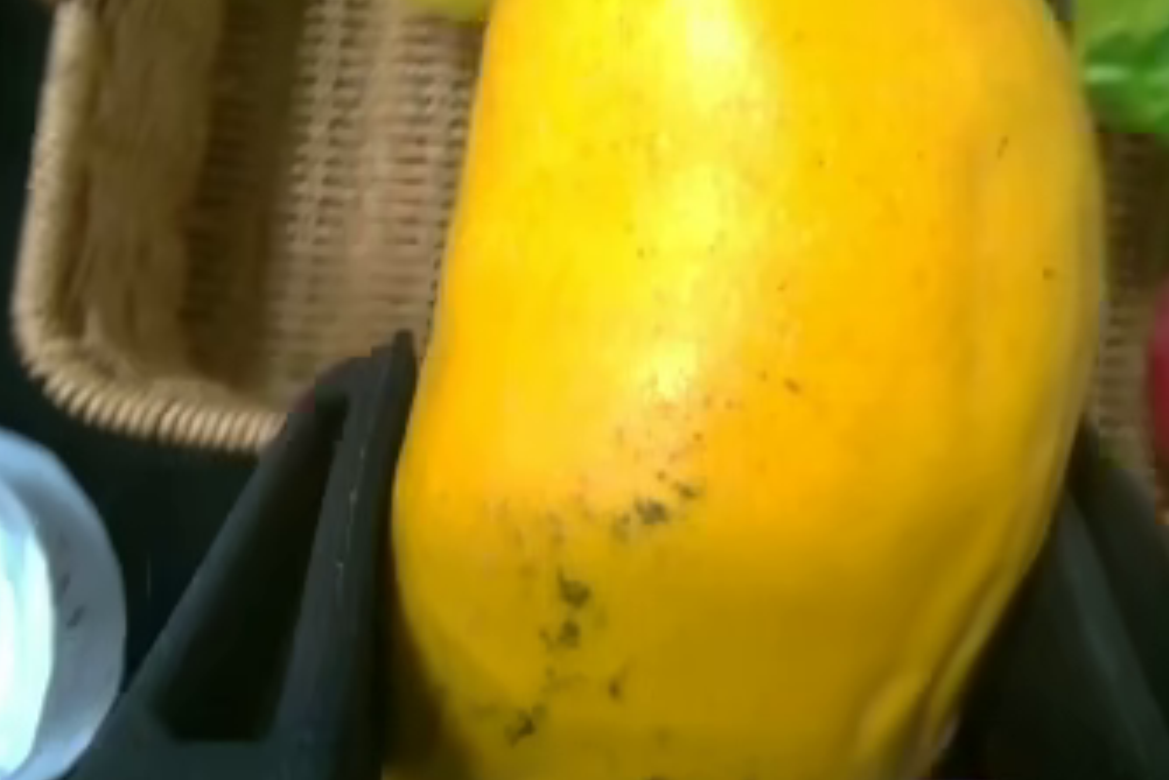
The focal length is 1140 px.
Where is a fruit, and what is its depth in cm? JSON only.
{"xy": [740, 396], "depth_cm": 8.4}
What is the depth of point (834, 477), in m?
0.084
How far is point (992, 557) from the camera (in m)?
0.095
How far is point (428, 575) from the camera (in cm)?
9.9
